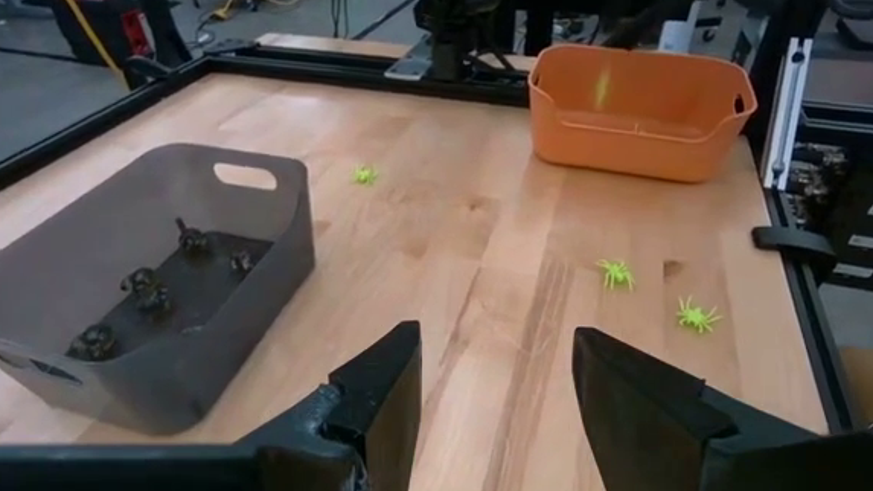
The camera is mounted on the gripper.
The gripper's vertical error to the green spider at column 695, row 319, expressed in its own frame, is 4.0 inches down.
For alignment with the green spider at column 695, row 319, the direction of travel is right.
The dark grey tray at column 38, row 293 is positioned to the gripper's left.
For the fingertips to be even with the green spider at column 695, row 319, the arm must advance 8.6 inches.
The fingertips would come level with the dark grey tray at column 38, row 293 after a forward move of 7.5 inches.
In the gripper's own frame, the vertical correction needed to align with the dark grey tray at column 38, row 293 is 2.7 inches down.
